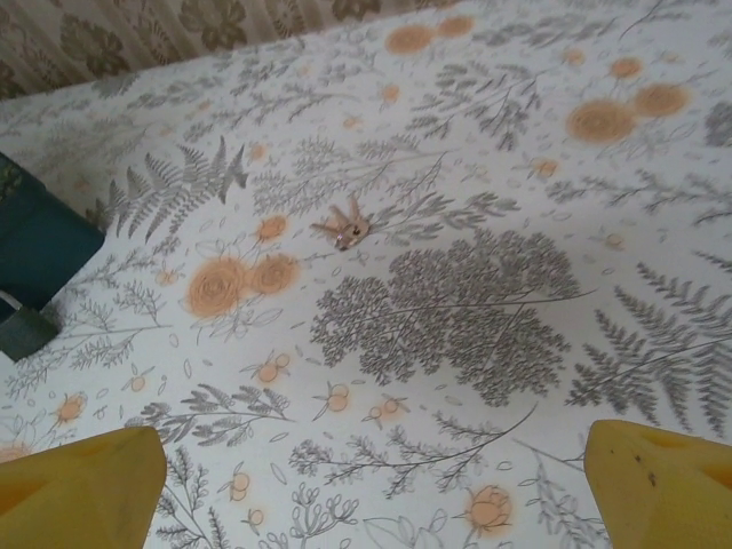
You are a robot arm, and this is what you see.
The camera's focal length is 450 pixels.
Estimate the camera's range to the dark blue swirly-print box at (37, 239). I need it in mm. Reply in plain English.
From the lens, the dark blue swirly-print box at (37, 239) is about 308 mm away.
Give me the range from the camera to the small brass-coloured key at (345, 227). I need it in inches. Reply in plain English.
From the lens, the small brass-coloured key at (345, 227) is about 11.9 in away.
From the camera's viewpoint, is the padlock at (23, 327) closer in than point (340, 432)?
No
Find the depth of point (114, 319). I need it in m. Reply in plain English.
Point (114, 319) sits 0.313 m from the camera.
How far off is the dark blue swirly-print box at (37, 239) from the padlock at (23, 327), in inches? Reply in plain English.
The padlock at (23, 327) and the dark blue swirly-print box at (37, 239) sit about 2.4 in from each other.
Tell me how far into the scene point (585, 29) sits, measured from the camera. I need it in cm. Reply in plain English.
Point (585, 29) appears at a camera distance of 34.4 cm.
